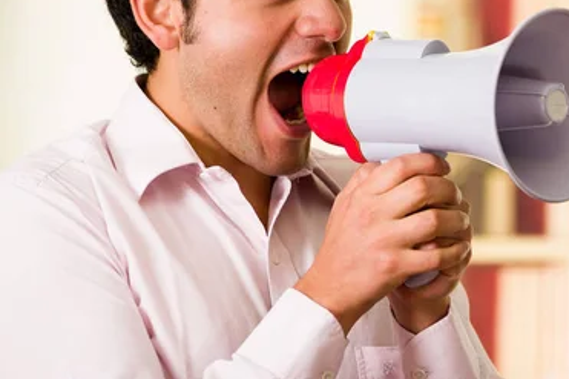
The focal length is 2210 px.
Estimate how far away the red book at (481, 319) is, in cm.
582.4
